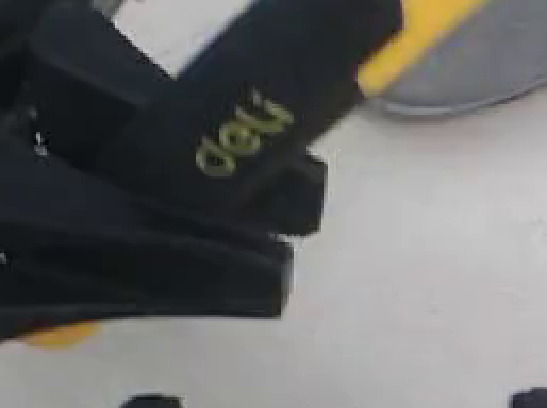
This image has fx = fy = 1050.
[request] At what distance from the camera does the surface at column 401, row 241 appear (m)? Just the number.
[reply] 0.363
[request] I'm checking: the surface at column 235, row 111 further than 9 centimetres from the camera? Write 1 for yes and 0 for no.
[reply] 1
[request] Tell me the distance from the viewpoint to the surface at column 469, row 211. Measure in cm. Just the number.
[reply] 34.8
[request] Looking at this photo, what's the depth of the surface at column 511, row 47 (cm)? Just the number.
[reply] 37.1
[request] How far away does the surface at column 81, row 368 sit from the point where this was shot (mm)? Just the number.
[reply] 469
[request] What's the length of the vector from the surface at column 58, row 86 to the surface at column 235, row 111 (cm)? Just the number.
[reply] 6.0
